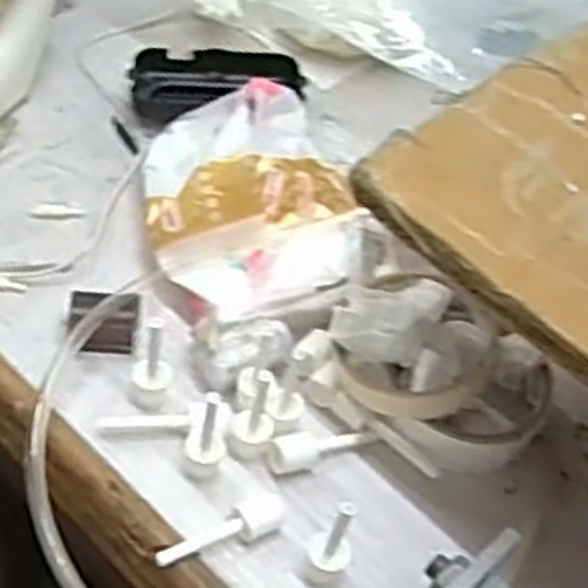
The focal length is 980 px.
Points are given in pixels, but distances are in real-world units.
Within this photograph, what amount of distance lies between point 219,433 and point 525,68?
0.230m

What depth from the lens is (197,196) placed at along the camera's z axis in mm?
543

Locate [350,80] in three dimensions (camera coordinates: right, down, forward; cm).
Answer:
(3.7, -14.6, 69.3)

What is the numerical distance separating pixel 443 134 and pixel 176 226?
0.158 metres

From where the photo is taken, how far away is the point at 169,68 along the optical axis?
65.2 centimetres

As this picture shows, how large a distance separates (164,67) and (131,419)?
26.6 centimetres

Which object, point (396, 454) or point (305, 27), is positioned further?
point (305, 27)

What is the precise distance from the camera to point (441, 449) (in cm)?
50.3

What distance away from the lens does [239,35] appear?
70.9 centimetres

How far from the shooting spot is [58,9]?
709mm

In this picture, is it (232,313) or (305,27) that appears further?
(305,27)

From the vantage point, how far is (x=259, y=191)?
1.812 ft

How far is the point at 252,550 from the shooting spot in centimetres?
46.6

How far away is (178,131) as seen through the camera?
1.966 feet

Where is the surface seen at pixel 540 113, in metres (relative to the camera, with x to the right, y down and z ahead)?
(0.112, -0.083, 0.477)

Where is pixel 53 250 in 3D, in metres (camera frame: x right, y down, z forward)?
(-0.141, -0.025, 0.563)

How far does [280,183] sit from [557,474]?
22.1 cm

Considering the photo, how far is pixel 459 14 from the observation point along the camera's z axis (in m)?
0.674

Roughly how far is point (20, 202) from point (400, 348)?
0.249 metres

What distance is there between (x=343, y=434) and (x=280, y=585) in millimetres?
90
